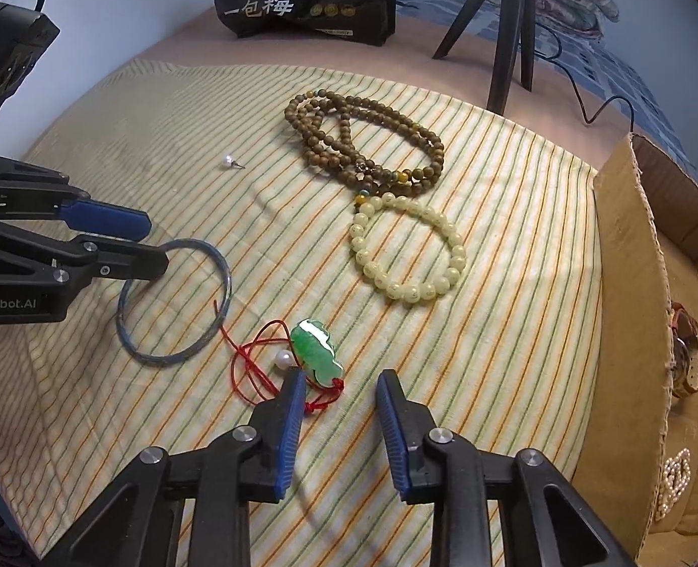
In camera coordinates, the point at (458, 318) has a depth of 14 cm.
The direct distance between the point at (266, 344) and the point at (566, 330) works out to 15 cm.
Of the point at (272, 494) and the point at (316, 116), the one sitting further away is the point at (316, 116).
Between the point at (566, 330) and the point at (162, 439), the one more in the foreground is the point at (162, 439).
The point at (266, 344) has a depth from the camera of 13 cm.
